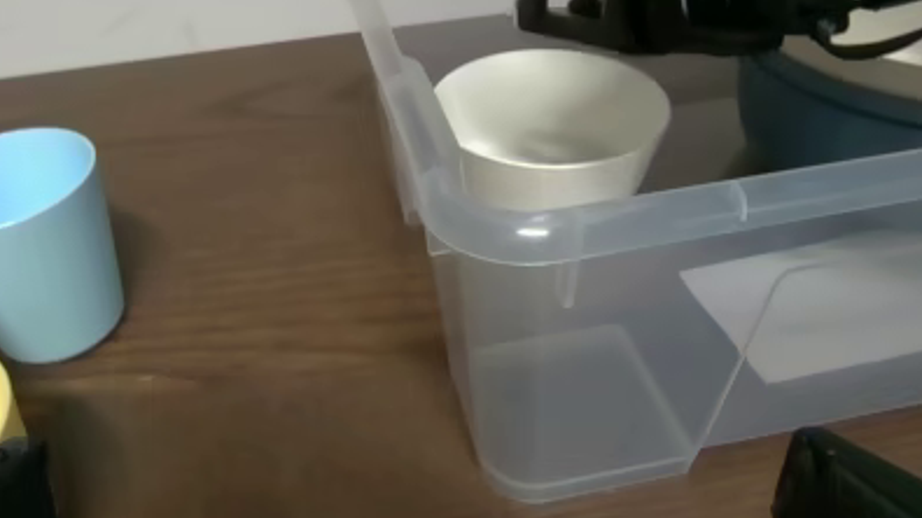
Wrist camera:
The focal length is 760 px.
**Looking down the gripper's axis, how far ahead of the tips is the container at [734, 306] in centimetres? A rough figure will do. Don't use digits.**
Eleven centimetres.

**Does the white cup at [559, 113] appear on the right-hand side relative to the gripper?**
Yes.

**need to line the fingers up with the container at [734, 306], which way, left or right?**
Right.

